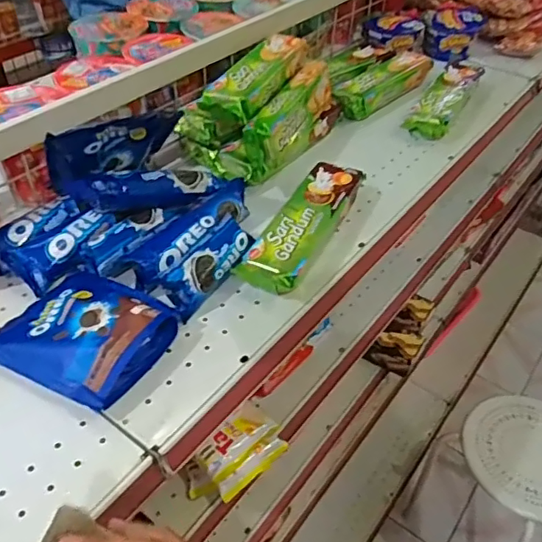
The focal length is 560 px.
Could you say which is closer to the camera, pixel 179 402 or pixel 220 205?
pixel 179 402

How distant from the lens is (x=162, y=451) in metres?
0.448

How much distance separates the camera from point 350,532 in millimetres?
1269

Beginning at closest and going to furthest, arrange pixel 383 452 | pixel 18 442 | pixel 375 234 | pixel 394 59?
pixel 18 442 → pixel 375 234 → pixel 394 59 → pixel 383 452

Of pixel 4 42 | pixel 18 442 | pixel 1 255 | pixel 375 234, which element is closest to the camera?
pixel 18 442

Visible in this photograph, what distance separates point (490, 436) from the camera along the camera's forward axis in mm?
1166

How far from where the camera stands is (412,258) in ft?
2.980

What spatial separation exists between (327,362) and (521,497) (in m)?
0.610

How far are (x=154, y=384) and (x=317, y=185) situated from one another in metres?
0.301

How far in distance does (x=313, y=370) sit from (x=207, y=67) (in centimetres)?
43.0

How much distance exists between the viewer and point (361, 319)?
0.820 meters

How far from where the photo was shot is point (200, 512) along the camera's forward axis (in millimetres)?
609

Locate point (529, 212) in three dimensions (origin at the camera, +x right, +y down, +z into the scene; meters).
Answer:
(0.996, -0.225, 2.152)

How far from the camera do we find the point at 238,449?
609mm

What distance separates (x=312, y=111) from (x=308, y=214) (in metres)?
0.209

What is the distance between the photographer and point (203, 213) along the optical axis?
601 mm

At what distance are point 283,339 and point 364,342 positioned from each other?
0.285m

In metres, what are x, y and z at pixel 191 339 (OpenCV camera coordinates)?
(-0.076, 0.064, 0.529)

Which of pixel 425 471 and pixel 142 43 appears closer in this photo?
pixel 142 43

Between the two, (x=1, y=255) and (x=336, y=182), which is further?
(x=336, y=182)

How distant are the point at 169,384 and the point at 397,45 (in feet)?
2.387

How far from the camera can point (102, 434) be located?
0.456 m

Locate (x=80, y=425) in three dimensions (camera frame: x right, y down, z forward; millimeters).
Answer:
(-157, 127, 462)
